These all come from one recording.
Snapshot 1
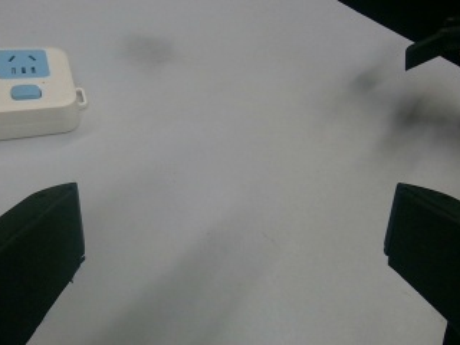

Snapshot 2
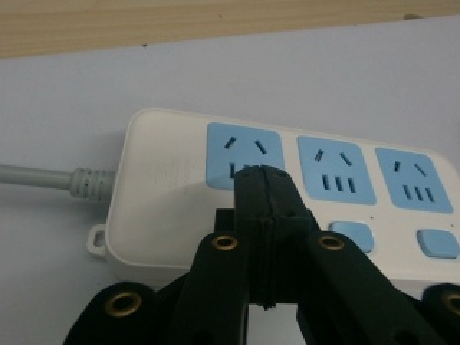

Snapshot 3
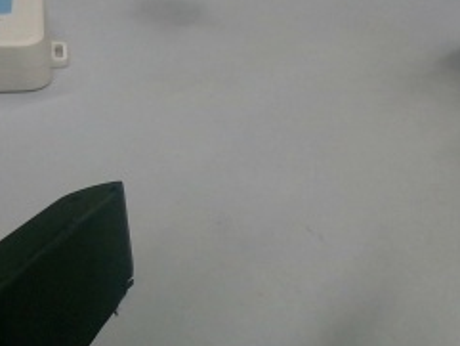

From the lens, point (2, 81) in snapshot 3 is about 0.234 metres away.
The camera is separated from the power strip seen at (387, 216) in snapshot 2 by 0.133 metres.
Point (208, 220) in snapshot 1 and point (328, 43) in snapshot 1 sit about 0.337 metres from each other.
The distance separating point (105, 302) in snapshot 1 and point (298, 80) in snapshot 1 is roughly 0.305 metres.
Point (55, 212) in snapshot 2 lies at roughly 0.132 metres from the camera.
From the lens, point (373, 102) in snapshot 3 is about 0.287 metres away.
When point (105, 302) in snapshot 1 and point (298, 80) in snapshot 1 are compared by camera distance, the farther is point (298, 80) in snapshot 1.
